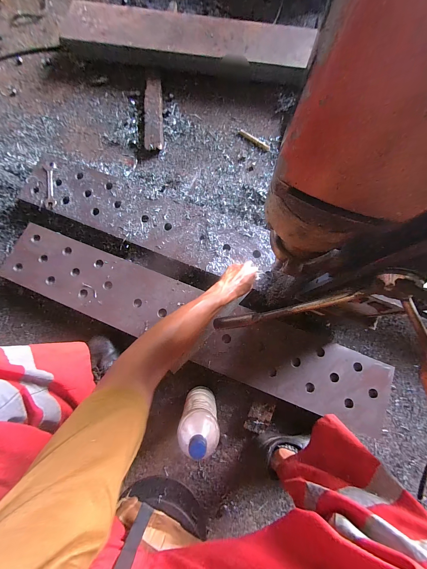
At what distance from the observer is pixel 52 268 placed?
2.256ft

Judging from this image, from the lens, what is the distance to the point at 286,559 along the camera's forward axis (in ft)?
0.994

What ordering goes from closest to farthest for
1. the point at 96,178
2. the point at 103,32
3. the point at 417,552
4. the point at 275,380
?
1. the point at 417,552
2. the point at 275,380
3. the point at 96,178
4. the point at 103,32

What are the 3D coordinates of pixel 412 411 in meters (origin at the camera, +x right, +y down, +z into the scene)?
(0.604, 0.385, 0.688)

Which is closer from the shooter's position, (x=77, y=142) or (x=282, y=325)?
(x=282, y=325)

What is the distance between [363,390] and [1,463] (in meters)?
0.765

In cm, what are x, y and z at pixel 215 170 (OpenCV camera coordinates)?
(0.9, -43.7, 86.9)

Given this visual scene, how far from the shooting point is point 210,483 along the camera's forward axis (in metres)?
0.640

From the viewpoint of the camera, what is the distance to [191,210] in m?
0.730

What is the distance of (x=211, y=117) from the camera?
36.34 inches

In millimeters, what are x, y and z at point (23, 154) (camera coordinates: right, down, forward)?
(-698, -476, 832)

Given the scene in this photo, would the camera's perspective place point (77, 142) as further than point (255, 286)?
Yes

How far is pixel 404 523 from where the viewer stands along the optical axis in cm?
28.6

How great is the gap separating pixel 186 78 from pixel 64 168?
0.607 meters

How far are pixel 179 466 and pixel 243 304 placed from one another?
1.667 ft

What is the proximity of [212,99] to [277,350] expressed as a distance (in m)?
1.014

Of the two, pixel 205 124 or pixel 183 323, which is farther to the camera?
pixel 205 124

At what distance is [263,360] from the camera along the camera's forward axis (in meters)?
0.645

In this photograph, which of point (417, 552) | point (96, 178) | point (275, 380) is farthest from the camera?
point (96, 178)

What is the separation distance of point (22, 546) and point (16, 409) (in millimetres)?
249

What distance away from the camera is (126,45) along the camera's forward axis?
33.94 inches

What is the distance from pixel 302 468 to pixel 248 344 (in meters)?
0.289

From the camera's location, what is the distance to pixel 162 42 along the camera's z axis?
0.863m
